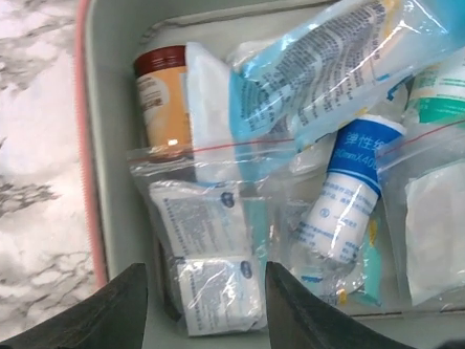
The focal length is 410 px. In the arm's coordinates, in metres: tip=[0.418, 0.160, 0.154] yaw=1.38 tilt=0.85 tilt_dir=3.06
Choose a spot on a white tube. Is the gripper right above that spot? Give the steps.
White tube: at (350, 190)
Going straight down, the gripper lands at: (230, 247)
Error right in the image ≈ 0.065 m
Error up in the image ≈ 0.032 m
Image right, in the arm's axes = (cos(yaw), sin(yaw)) = (cos(1.38), sin(1.38)) = (0.190, 0.982)
Image up, in the arm's axes = (-sin(yaw), cos(yaw)) = (-0.982, 0.190)
Move = error right × image right + error up × image up = 0.065 × (0.190, 0.982) + 0.032 × (-0.982, 0.190) = (-0.019, 0.070) m
Goal = tip + move = (0.418, 0.160) + (-0.019, 0.070) = (0.399, 0.230) m
Length of the move = √((-0.019)² + 0.070²) = 0.073 m
Lined up (within 0.02 m)? 0.073 ≥ 0.02, so no
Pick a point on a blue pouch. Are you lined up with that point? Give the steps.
Blue pouch: at (354, 48)
Going straight down, the gripper lands at: (230, 247)
Error right in the image ≈ 0.069 m
Error up in the image ≈ 0.107 m
Image right, in the arm's axes = (cos(yaw), sin(yaw)) = (cos(1.38), sin(1.38)) = (0.190, 0.982)
Image up, in the arm's axes = (-sin(yaw), cos(yaw)) = (-0.982, 0.190)
Move = error right × image right + error up × image up = 0.069 × (0.190, 0.982) + 0.107 × (-0.982, 0.190) = (-0.092, 0.088) m
Goal = tip + move = (0.418, 0.160) + (-0.092, 0.088) = (0.326, 0.248) m
Length of the move = √((-0.092)² + 0.088²) = 0.127 m
Lined up (within 0.02 m)? 0.127 ≥ 0.02, so no
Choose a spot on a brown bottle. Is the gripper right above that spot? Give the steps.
Brown bottle: at (162, 99)
Going straight down, the gripper lands at: (230, 247)
Error right in the image ≈ -0.038 m
Error up in the image ≈ 0.084 m
Image right, in the arm's axes = (cos(yaw), sin(yaw)) = (cos(1.38), sin(1.38)) = (0.190, 0.982)
Image up, in the arm's axes = (-sin(yaw), cos(yaw)) = (-0.982, 0.190)
Move = error right × image right + error up × image up = -0.038 × (0.190, 0.982) + 0.084 × (-0.982, 0.190) = (-0.090, -0.021) m
Goal = tip + move = (0.418, 0.160) + (-0.090, -0.021) = (0.328, 0.139) m
Length of the move = √((-0.090)² + (-0.021)²) = 0.092 m
Lined up (within 0.02 m)? 0.092 ≥ 0.02, so no
